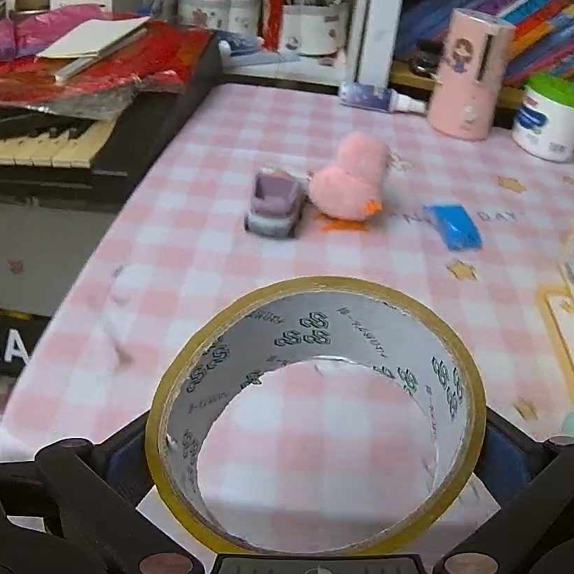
> Using a heat-style depth colormap where near is light and far is dark, would the pink plush toy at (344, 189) or the green lid be the lighter patch? Answer the green lid or the pink plush toy.
the pink plush toy
> A sideways reach starts at the green lid and ends at the pink plush toy. Which image direction is that, left or right?
left
> Facing the same way as the lens, would the pink cylindrical holder at (476, 54) be off to your right or left?
right
> If I poke the right side of the green lid, as seen in the image, does it move closer to the pink plush toy?
yes
> In a depth image where larger numbers mean farther from the camera, which would have the smaller value, the green lid or the pink plush toy?
the pink plush toy
